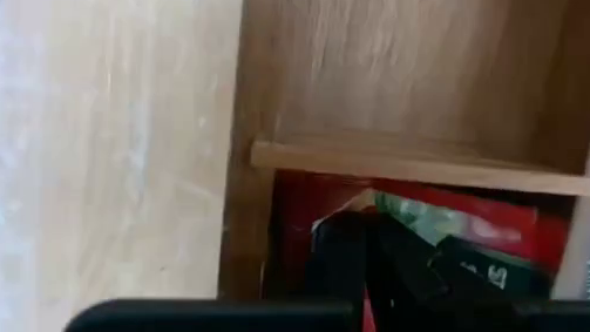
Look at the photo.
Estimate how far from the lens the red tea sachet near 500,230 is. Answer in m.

Approx. 0.094 meters

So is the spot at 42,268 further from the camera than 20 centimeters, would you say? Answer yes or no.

No

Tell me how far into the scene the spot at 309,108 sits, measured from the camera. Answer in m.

Approx. 0.107 meters

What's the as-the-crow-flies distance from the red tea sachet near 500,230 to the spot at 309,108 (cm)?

Approx. 6.0 centimeters

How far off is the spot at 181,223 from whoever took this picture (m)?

Approx. 0.115 meters

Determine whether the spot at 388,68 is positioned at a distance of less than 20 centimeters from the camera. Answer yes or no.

Yes

